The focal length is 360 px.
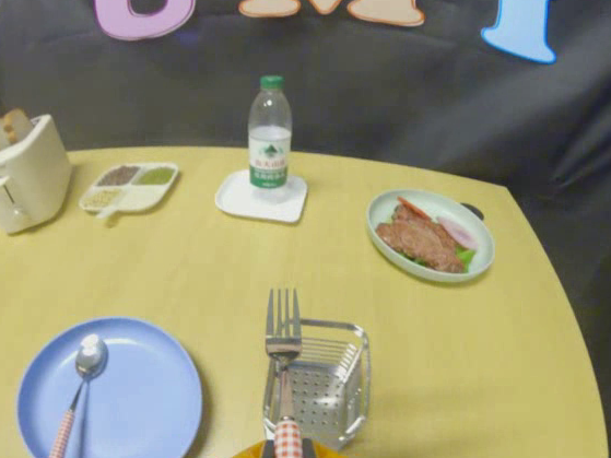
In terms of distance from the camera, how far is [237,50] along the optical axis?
0.662 metres

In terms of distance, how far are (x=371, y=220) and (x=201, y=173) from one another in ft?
1.114

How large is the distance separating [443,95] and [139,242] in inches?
26.22

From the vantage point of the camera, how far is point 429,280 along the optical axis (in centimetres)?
46.1

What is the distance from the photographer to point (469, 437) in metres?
0.275

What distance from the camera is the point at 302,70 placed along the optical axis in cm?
68.6

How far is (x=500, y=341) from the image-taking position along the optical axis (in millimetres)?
381

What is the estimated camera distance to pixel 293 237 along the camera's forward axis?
20.16 inches

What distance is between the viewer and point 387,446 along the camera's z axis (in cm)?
26.9

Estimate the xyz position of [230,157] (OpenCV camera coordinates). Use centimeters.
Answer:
(-15.1, -17.2, 71.6)

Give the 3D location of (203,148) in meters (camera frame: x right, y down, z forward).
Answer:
(-0.218, -0.213, 0.755)

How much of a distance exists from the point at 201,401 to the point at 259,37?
735mm

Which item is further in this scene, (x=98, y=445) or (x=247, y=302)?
(x=247, y=302)

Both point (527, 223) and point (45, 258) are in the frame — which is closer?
point (45, 258)

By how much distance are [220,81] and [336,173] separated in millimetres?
349

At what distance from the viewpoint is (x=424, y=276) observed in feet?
1.476

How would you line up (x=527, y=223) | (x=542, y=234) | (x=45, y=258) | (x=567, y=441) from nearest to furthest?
(x=567, y=441) < (x=45, y=258) < (x=527, y=223) < (x=542, y=234)

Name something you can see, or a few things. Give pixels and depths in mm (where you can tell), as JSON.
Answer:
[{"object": "fork", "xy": [284, 355]}, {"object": "yellow desk", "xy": [482, 377], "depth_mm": 337}, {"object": "square wire cutlery holder", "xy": [332, 388]}, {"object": "round blue plate", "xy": [143, 410], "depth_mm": 277}, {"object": "spoon", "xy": [78, 399], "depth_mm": 273}, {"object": "coaster", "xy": [242, 202], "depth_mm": 567}]
